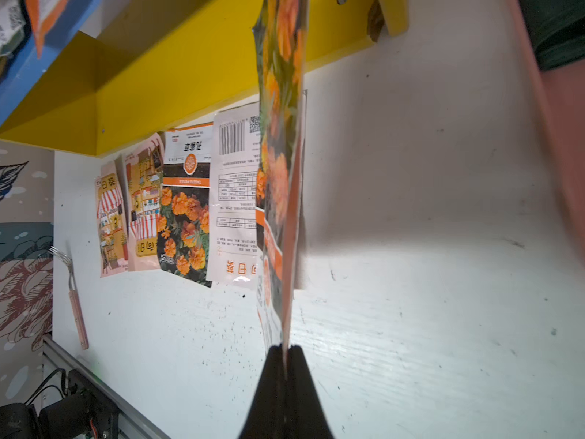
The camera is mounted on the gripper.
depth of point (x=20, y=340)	576 mm
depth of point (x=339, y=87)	200 mm
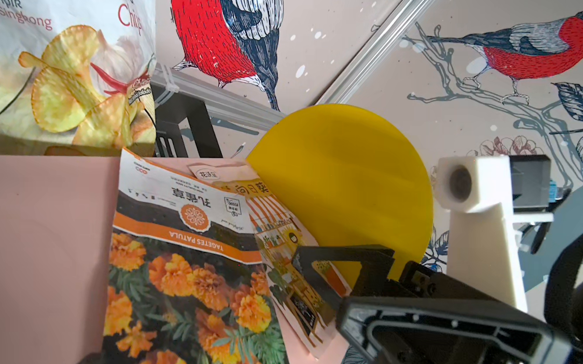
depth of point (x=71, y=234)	129 mm
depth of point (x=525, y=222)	190 mm
